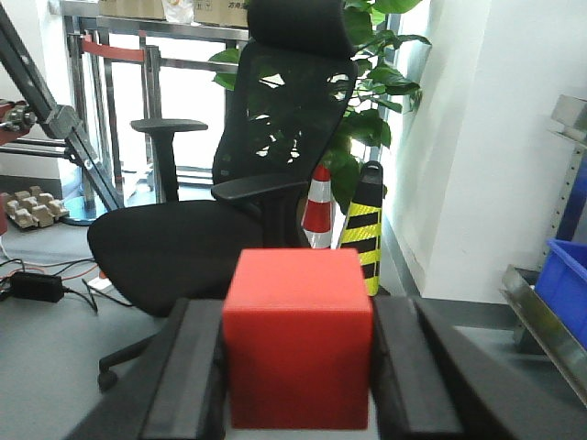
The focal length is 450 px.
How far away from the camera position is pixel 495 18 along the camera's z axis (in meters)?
1.316

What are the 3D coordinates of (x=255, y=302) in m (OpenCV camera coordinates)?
(-0.008, 0.021, 0.094)

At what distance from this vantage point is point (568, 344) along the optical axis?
1.169 meters

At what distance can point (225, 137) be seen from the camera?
152.1cm

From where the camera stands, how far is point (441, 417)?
0.073 meters

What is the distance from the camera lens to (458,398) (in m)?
0.077

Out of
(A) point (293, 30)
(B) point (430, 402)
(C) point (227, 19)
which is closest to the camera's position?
(B) point (430, 402)

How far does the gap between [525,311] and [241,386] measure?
1.486m

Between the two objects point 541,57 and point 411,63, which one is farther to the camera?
point 411,63

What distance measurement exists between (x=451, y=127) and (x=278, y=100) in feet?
1.942

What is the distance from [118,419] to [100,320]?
5.875 feet

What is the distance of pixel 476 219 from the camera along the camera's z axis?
5.034 feet

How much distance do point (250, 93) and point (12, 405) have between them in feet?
3.764

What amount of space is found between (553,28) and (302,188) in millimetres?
885

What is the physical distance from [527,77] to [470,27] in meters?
0.248

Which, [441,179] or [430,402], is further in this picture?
[441,179]

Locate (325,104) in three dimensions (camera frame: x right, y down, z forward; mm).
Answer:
(88, -293, 1338)

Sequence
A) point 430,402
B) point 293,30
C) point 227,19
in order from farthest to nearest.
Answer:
point 227,19
point 293,30
point 430,402

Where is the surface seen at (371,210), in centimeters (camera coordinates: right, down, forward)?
(29.4, 2.4, 173.6)

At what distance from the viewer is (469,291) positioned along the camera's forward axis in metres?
1.634

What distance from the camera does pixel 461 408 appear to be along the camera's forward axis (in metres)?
0.075

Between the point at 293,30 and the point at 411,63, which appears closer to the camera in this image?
the point at 293,30

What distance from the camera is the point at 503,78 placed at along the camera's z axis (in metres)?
1.367
